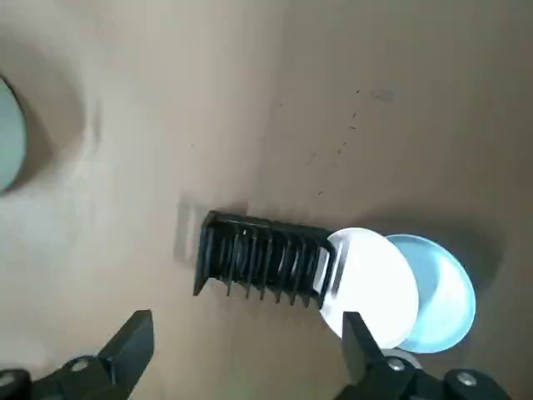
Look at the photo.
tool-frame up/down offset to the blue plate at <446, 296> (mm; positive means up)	-127
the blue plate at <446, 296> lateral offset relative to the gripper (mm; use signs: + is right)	+279
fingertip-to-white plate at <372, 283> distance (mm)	400
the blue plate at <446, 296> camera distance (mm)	485
